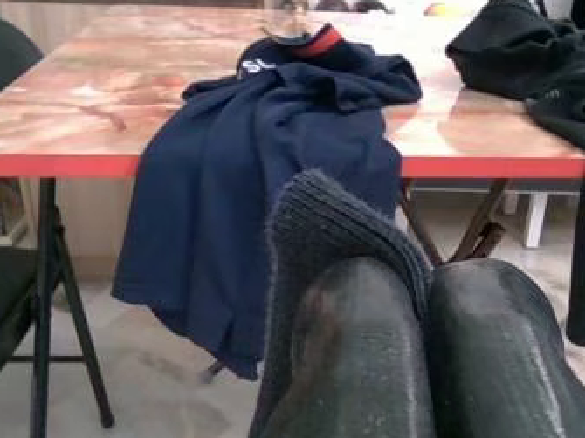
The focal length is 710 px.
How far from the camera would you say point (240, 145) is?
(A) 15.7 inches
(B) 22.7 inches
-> B
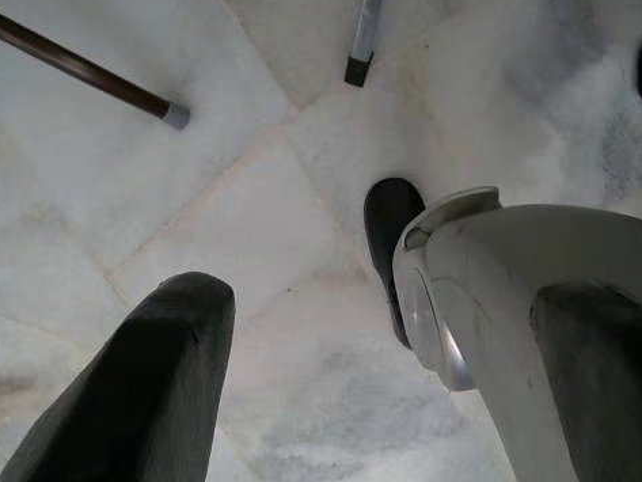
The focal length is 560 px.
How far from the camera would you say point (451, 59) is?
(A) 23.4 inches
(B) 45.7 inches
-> A
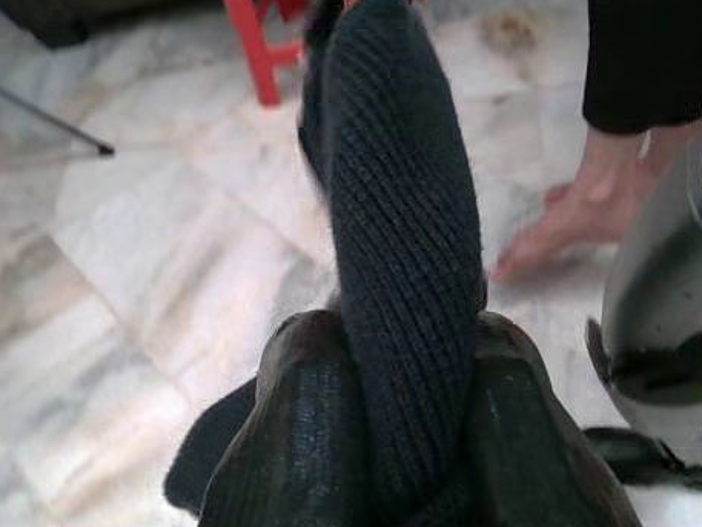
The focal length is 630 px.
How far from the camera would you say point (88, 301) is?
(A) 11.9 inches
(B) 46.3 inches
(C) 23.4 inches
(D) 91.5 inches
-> B
